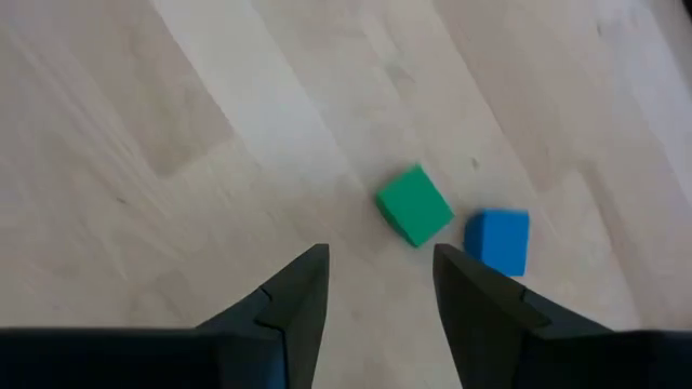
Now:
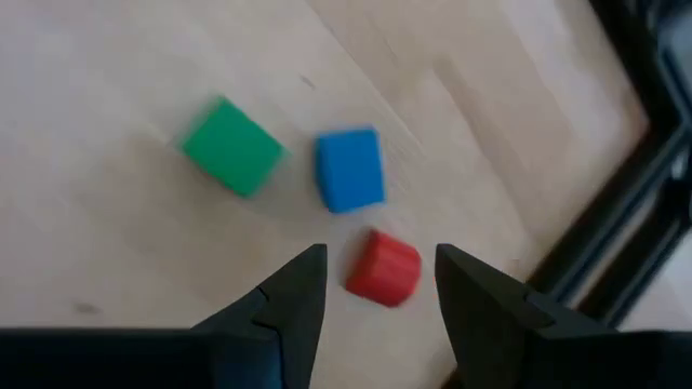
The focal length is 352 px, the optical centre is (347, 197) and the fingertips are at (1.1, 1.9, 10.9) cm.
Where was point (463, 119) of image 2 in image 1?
[598, 215]
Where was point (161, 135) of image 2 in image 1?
[360, 184]
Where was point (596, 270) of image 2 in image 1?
out of view
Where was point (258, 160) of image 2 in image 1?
[433, 219]
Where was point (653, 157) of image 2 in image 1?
out of view
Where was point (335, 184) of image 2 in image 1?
[485, 252]
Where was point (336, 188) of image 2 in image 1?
[486, 256]
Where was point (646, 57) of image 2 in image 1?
out of view
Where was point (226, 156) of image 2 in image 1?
[411, 211]
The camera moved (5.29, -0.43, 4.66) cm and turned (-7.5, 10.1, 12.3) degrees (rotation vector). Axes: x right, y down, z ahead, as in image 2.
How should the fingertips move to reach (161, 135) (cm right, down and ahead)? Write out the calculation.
In image 1: (360, 184)
Lens distortion: small
Corrected for the turn = (360, 184) rotated by (7.5, -10.1, -12.3) degrees = (290, 141)
Disparity in x = 290 - 161 = 129 px
Pixels from centre = 290 - 347 = -57 px
Depth = (focal length · move right - pixels from centre · move ahead) / disparity = (352 · 5.29 - (-57) · 4.66) / 129 = (1862.08 - (-265.62)) / 129 = 2127.7 / 129 = 16.5 cm
Right of the camera = (x - centre x) · depth / focal length = (161 - 347) · 16.5 / 352 = -8.7 cm
Down from the camera = (y - centre y) · depth / focal length = (135 - 197) · 16.5 / 352 = -2.9 cm
Offset = (right, down, depth) - fingertips = (-8.7, -2.9, 16.5) - (1.1, 1.9, 10.9) = (-9.8, -4.8, 5.6) cm
Between the fingers? no
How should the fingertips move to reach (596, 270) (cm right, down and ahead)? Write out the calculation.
In image 1: out of view, so can't triangulate
Depth ≈ 25.0 cm
Right of the camera ≈ 18.0 cm
Down from the camera ≈ 5.3 cm
Offset = (right, down, depth) - fingertips = (18.0, 5.3, 25.0) - (1.1, 1.9, 10.9) = (16.9, 3.4, 14.1) cm
Between the fingers? no
